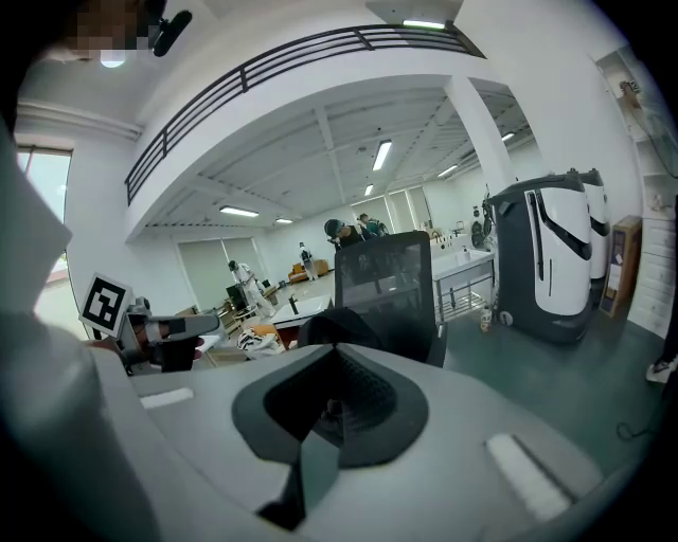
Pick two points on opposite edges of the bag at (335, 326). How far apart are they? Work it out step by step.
Physical span ≈ 20.6 cm
Edge pixels: (302, 326), (371, 328)
Apparent span = sqrt((371 - 302)^2 + (328 - 326)^2) = 69 px
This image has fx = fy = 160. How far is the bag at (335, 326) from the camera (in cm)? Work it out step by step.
Distance from the camera = focal length * physical span / apparent span = 160 * 20.6 / 69 = 47.8 cm
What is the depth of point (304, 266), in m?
6.062
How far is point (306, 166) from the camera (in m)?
2.748
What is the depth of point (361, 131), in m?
2.075
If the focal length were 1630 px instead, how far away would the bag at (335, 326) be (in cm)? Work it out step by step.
Distance from the camera = focal length * physical span / apparent span = 1630 * 20.6 / 69 = 486.6 cm
